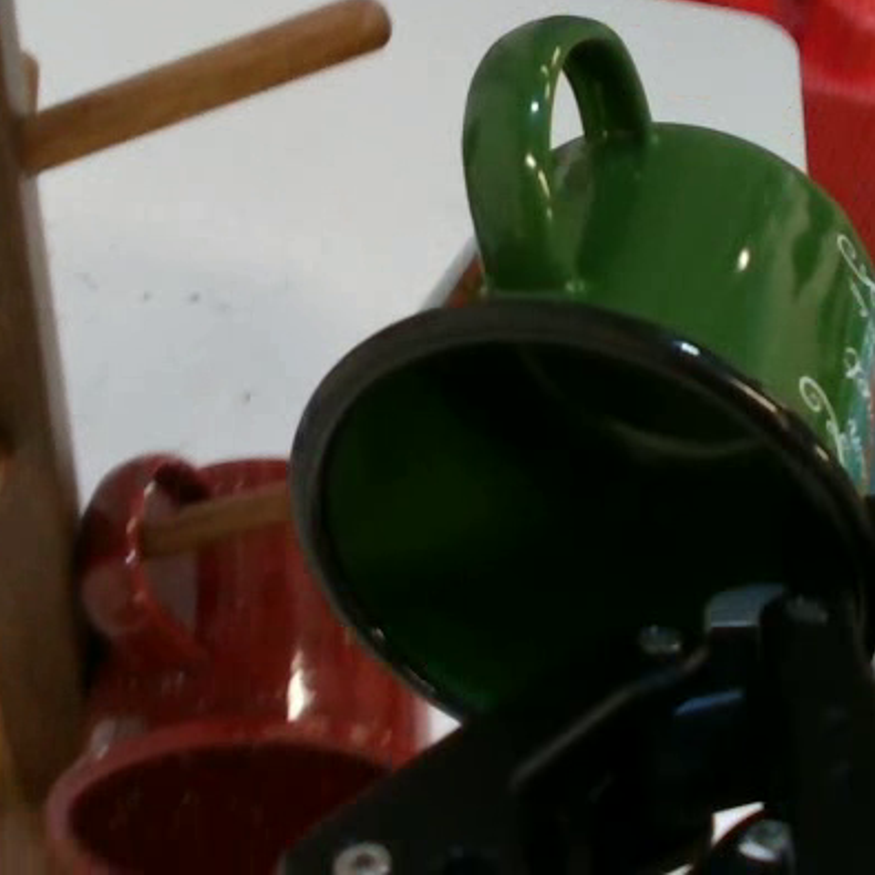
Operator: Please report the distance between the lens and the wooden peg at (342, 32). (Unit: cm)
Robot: Depth: 21.4 cm.
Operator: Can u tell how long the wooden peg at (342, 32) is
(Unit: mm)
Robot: Estimated 61 mm.
